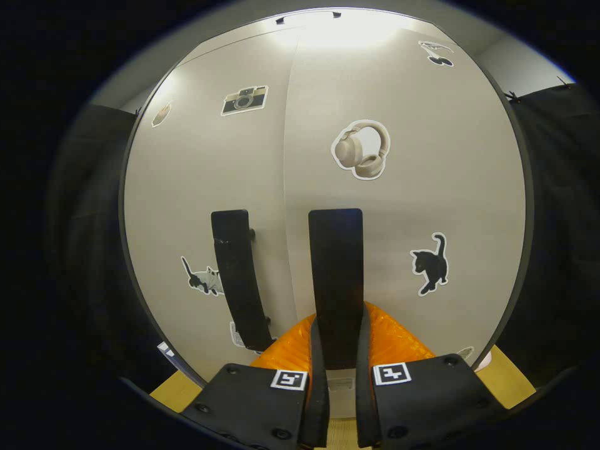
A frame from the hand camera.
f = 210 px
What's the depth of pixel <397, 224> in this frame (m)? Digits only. 0.142
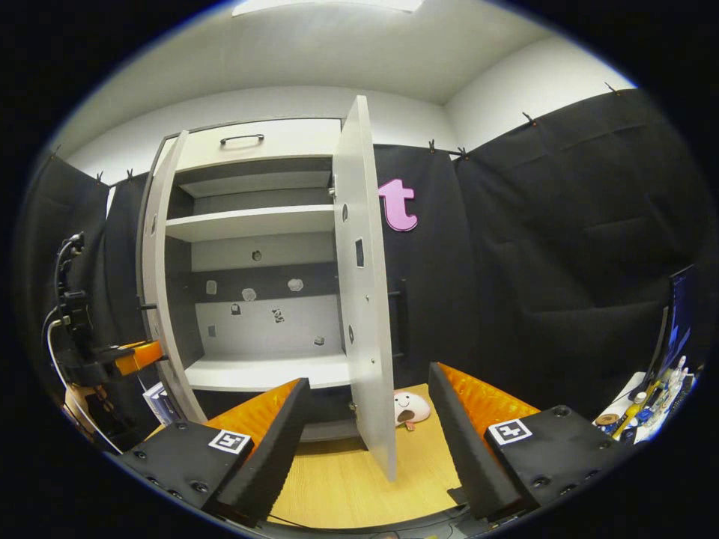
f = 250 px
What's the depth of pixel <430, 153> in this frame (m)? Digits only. 1.203
